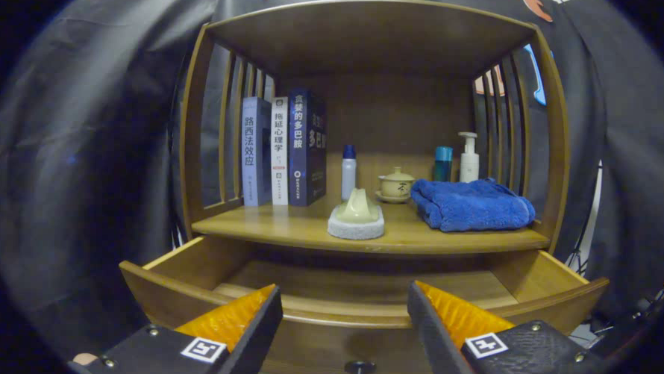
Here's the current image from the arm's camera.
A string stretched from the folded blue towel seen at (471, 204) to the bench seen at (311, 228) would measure twenty-three centimetres.
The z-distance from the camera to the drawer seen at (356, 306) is thirty centimetres.
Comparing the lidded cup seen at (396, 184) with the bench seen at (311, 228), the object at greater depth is the lidded cup.
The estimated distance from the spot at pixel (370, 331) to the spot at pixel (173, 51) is ninety-four centimetres.
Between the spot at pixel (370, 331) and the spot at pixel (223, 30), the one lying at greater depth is the spot at pixel (223, 30).
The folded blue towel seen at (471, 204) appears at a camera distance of twenty-nine centimetres.
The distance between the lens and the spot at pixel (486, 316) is eight centimetres.
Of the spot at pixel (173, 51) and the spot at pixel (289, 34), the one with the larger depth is the spot at pixel (173, 51).
